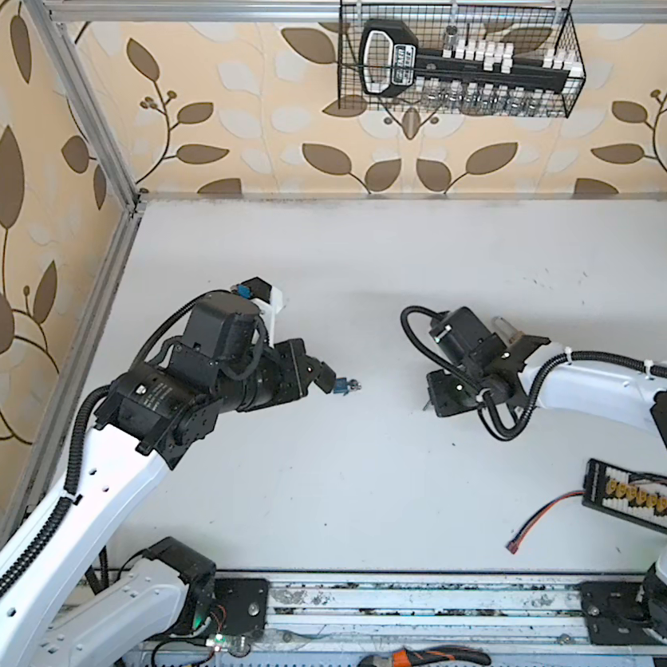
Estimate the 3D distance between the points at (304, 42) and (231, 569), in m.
0.811
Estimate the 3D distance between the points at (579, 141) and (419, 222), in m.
0.357
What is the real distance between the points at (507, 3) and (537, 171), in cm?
39.5
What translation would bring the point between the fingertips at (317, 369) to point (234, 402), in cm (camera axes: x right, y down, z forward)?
-6.9, 0.3, -15.3
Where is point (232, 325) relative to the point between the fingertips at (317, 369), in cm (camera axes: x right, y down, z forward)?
-6.3, -7.8, -18.7
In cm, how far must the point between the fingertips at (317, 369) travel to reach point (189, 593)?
27.9
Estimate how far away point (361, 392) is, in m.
0.953
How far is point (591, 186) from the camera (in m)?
1.244
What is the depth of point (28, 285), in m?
0.938
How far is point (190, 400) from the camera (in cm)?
50.6
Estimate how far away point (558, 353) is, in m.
0.641
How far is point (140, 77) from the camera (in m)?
1.055
